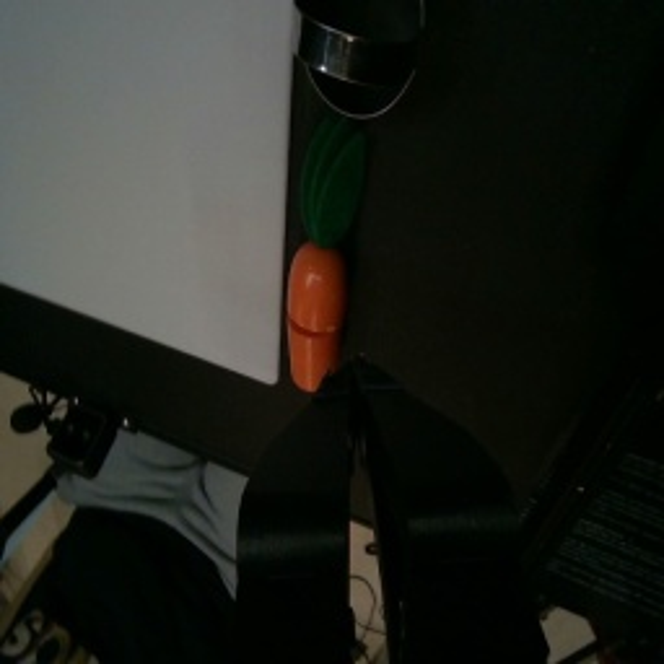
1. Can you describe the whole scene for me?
A black gripper points at a toy carrot with a green top, lying on a dark surface beside a pale, flat panel. A shiny metal object with a thin curved handle or rim sits just beyond the carrot's leaves. Below the table edge, some grey and black fabric and a few cables can be seen in dim light.
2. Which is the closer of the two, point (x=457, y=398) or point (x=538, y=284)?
point (x=538, y=284)
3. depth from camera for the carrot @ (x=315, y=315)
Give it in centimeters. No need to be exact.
23
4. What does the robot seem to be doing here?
Reaching for a toy vegetable
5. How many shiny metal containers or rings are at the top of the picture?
There is one shiny metal object at the top.
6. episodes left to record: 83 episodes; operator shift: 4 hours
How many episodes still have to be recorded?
There are 83 episodes left to record.
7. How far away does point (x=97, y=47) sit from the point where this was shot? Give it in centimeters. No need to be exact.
22
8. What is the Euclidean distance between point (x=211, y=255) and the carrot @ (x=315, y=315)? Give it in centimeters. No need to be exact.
8
